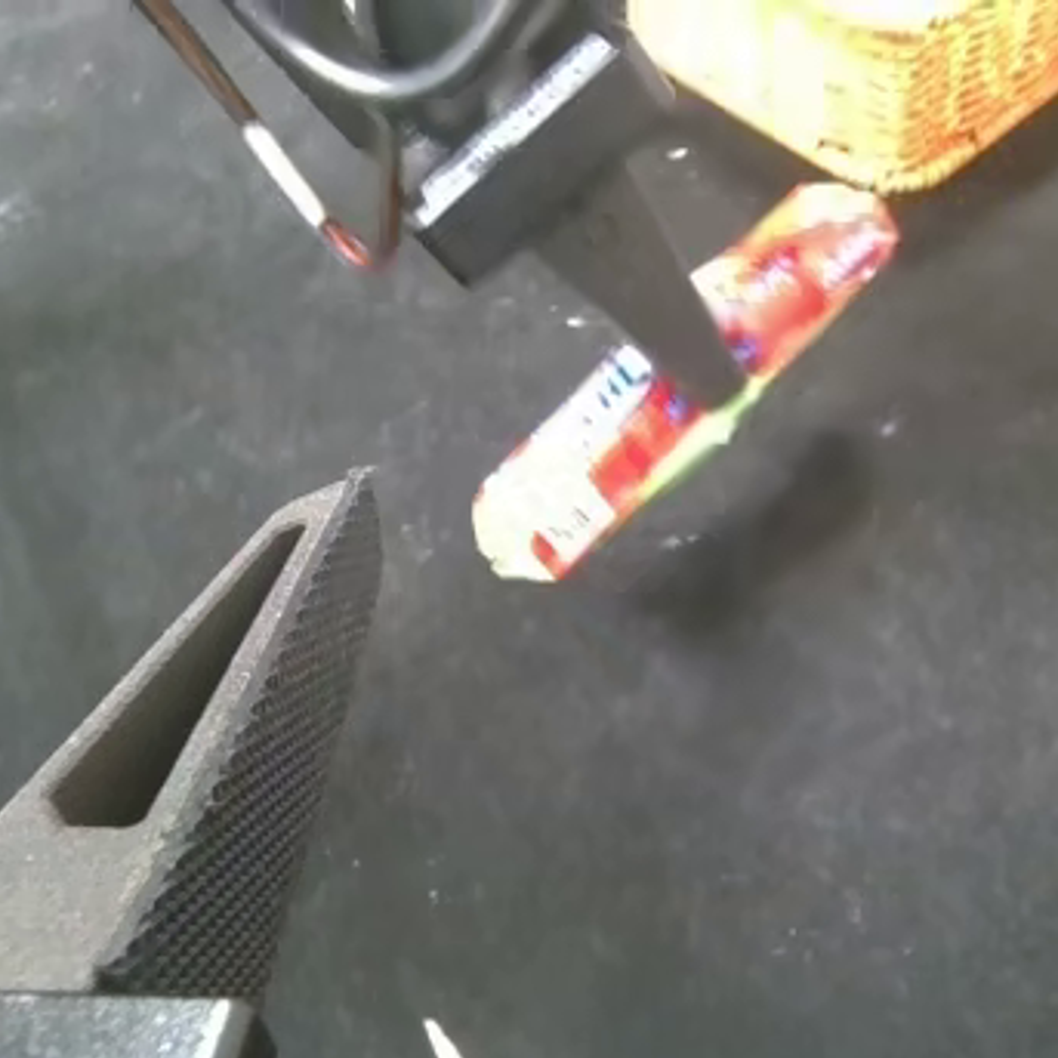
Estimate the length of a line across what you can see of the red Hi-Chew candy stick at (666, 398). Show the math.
Physical size ≈ 13.3 cm
Endpoints: (492, 566), (874, 198)
Size in pixels = sqrt((874 - 492)^2 + (566 - 198)^2) = 530 px
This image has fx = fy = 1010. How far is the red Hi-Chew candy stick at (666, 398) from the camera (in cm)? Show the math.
Depth = focal length * physical size / size in pixels = 1010 * 13.3 / 530 = 25.3 cm
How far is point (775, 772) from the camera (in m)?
0.255
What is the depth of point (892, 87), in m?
0.324
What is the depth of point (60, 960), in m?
0.073
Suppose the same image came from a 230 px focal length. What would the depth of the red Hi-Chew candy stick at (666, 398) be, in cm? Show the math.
Depth = focal length * physical size / size in pixels = 230 * 13.3 / 530 = 5.8 cm
